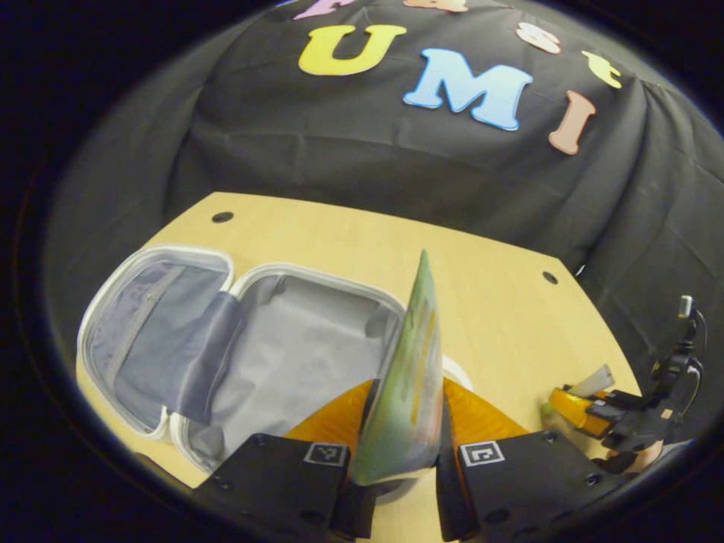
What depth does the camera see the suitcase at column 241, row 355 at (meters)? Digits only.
0.275
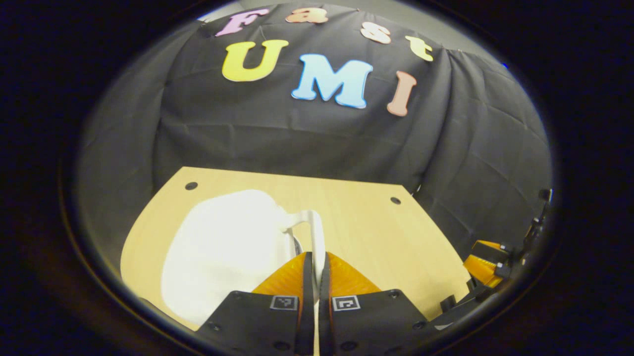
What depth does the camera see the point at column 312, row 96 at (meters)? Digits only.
0.768
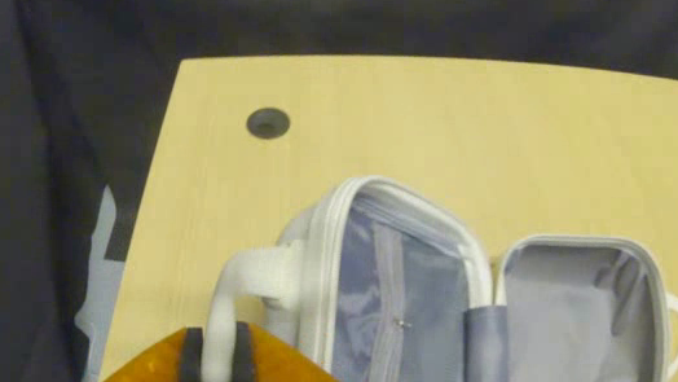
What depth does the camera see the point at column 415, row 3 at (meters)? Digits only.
0.799
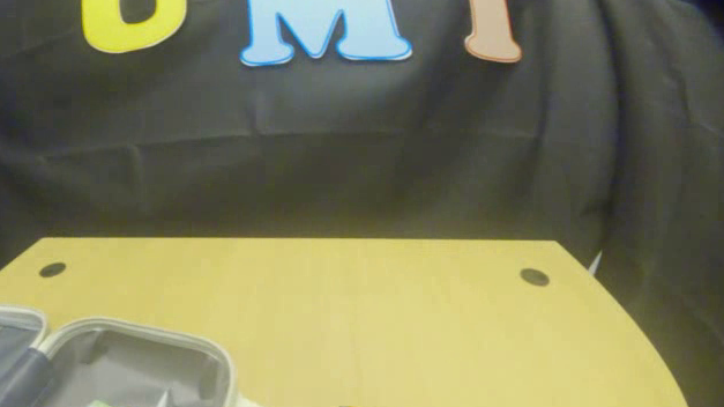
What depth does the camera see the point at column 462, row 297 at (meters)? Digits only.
0.531
